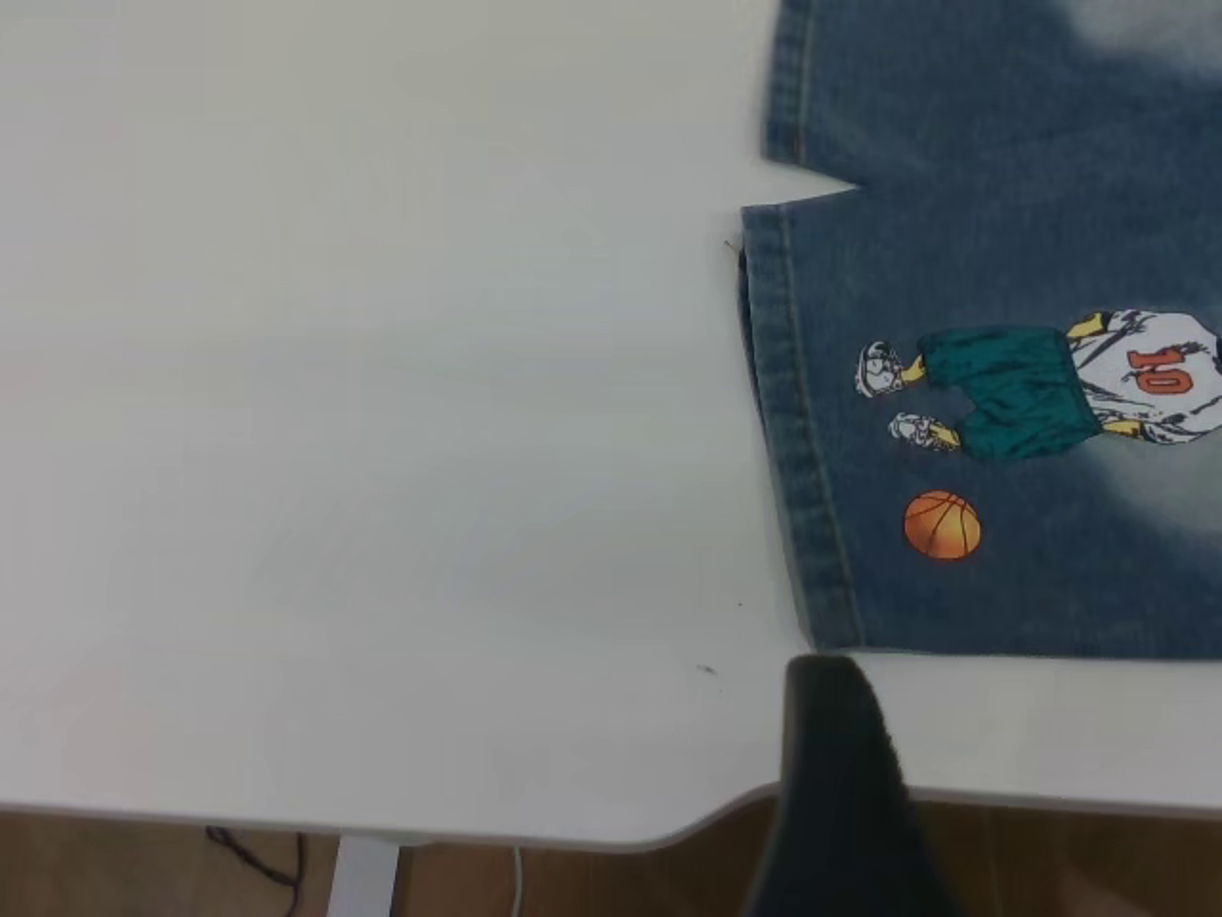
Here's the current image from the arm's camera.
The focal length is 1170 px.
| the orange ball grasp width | 26 millimetres |
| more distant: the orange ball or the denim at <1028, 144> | the denim |
